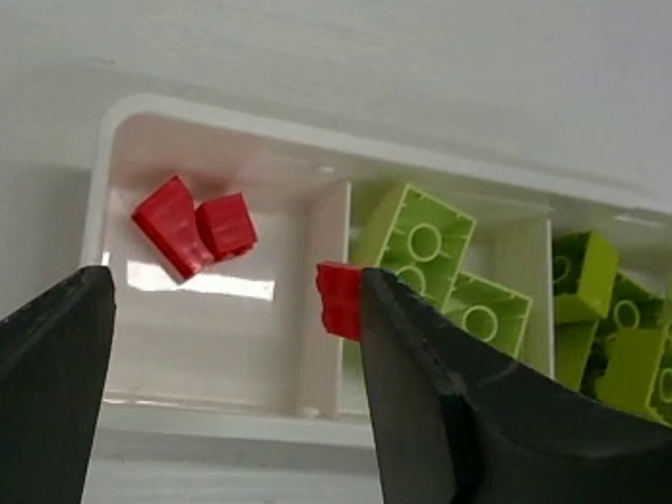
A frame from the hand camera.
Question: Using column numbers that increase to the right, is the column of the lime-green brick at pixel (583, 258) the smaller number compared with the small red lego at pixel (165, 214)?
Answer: No

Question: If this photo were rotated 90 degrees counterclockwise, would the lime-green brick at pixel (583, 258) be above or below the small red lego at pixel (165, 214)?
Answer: Above

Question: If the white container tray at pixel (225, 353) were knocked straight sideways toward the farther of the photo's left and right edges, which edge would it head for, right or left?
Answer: Right

